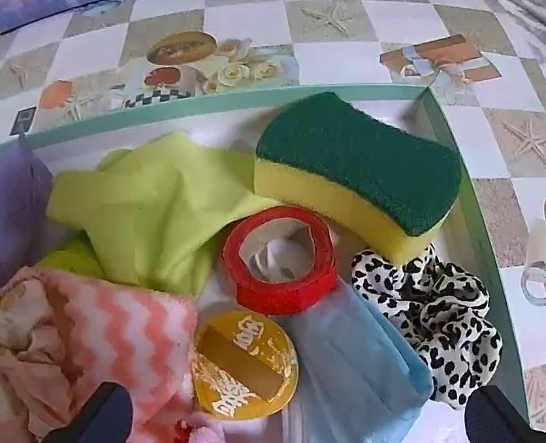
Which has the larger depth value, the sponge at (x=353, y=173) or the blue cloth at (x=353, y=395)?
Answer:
The sponge.
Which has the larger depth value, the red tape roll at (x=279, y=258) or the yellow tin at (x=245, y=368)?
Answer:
The red tape roll.
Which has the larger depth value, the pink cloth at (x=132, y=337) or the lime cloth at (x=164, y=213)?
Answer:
The lime cloth.
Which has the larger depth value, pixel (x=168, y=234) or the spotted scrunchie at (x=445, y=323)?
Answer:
Pixel (x=168, y=234).
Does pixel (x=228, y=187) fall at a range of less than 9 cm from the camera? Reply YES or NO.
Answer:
NO.
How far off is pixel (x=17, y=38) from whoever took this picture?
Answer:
31.4 cm.
